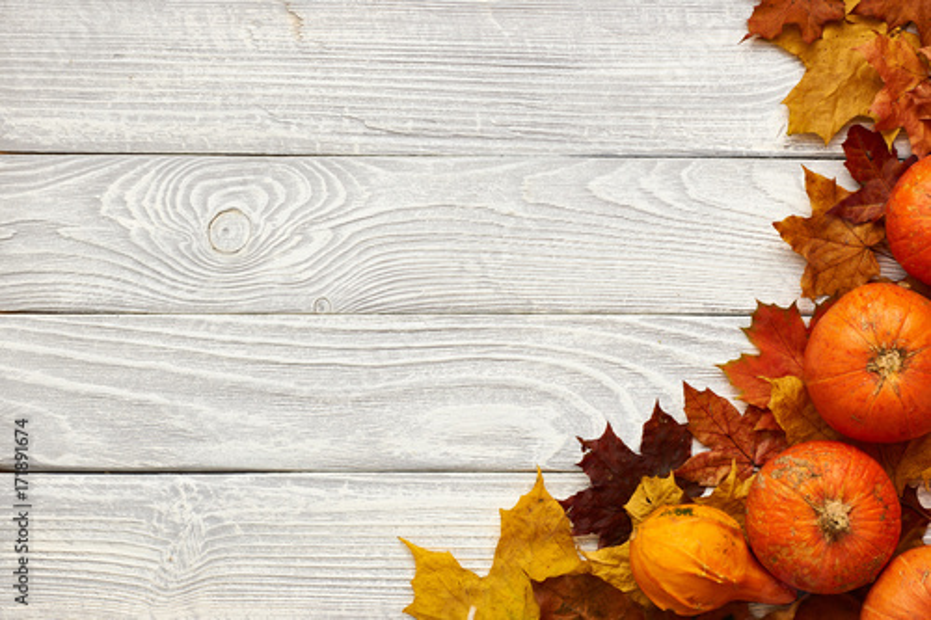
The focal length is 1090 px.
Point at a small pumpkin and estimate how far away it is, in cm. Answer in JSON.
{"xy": [699, 561], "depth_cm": 80.2}
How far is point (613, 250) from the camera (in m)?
0.901
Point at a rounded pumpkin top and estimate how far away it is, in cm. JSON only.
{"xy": [823, 516], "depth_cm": 79.1}
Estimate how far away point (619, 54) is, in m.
0.910
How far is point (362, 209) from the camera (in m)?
0.905
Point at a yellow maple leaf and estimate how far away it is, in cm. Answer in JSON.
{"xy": [509, 570], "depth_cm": 87.0}
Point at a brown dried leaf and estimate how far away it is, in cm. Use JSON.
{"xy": [831, 242], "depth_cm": 88.4}
